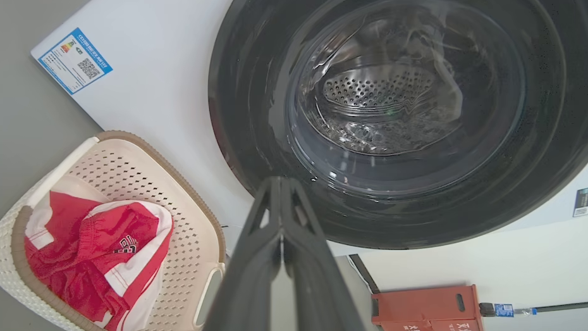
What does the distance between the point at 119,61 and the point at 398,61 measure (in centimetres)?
38.2

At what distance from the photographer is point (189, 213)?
52.0cm

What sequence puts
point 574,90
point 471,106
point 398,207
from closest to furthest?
point 574,90
point 471,106
point 398,207

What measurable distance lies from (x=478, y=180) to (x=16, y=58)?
70.5 cm

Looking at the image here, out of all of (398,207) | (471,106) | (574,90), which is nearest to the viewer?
(574,90)

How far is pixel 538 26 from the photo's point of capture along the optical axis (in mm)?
310

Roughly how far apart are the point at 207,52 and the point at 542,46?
383mm

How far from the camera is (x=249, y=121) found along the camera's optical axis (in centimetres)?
41.8

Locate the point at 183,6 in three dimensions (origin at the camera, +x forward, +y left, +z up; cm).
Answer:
(34.4, 13.1, 18.7)

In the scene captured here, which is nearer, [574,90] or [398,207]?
[574,90]

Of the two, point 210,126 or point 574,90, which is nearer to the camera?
point 574,90

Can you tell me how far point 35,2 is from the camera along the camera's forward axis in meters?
0.45

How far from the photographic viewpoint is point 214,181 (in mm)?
555

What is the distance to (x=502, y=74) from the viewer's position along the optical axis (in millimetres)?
372

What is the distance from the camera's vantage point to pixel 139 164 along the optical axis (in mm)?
448

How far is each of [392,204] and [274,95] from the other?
0.881 ft

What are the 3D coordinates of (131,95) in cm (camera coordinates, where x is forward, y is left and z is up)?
(44.6, 24.4, 10.4)

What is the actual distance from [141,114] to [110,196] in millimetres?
139

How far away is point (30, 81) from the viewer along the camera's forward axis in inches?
16.89

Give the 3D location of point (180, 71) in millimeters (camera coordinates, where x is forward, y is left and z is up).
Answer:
(404, 154, 128)

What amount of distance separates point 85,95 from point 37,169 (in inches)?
5.00

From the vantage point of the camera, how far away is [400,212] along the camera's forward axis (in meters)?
0.52
